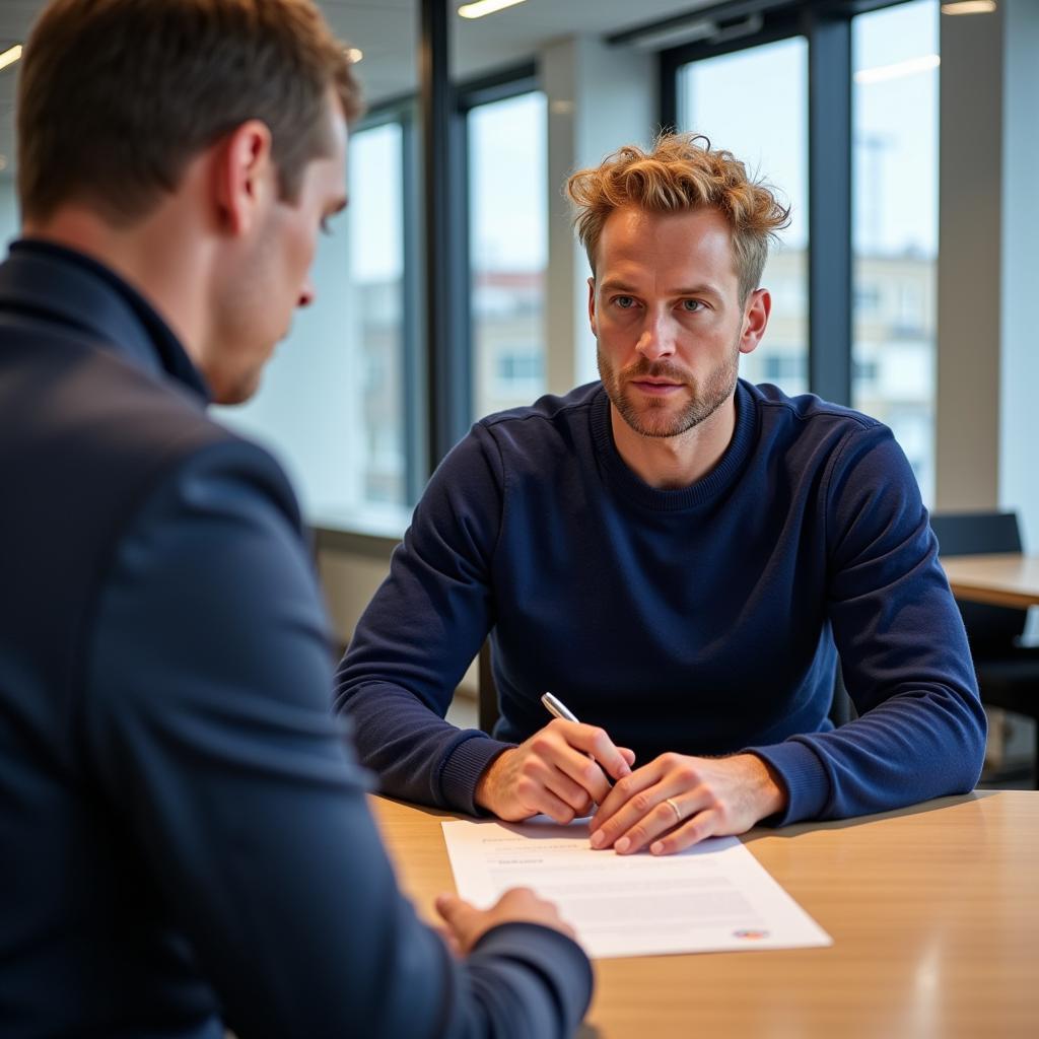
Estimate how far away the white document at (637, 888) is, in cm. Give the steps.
Edge pixels: (444, 822), (830, 941)
True size ≈ 33.8 cm
Size in pixels = √((830 − 444)² + (941 − 822)²) = 404 px
Focal length ≈ 1350 px
Distance = focal length × true size / size in pixels = 1350 × 33.8 / 404 = 112.9 cm
